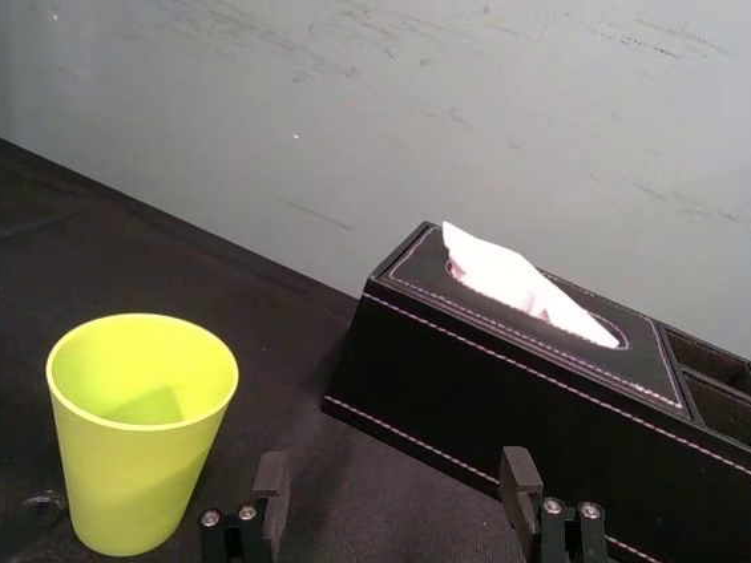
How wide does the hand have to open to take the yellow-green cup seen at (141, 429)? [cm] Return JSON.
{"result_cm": 5.6}
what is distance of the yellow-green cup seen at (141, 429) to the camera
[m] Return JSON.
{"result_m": 0.161}
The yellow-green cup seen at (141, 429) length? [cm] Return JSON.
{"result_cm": 9.4}
